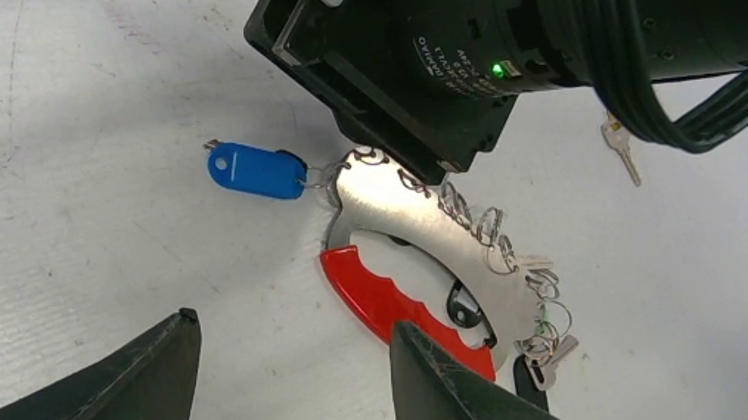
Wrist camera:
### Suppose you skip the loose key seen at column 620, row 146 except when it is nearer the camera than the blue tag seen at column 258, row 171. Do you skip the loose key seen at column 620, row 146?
yes

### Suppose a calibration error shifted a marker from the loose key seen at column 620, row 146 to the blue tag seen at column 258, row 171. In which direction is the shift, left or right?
left

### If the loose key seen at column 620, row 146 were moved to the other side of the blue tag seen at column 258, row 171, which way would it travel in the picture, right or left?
left

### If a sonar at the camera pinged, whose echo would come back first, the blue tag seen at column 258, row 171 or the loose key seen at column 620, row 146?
the blue tag

